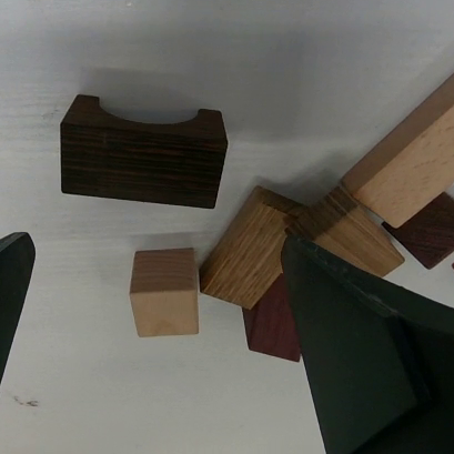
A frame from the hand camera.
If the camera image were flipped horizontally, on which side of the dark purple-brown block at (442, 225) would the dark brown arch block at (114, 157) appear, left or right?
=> right
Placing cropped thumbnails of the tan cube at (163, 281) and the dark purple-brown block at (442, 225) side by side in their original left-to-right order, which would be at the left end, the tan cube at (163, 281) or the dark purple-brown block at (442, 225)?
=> the tan cube
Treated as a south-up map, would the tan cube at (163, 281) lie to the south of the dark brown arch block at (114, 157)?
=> no
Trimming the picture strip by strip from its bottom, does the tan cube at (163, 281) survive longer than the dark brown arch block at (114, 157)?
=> no
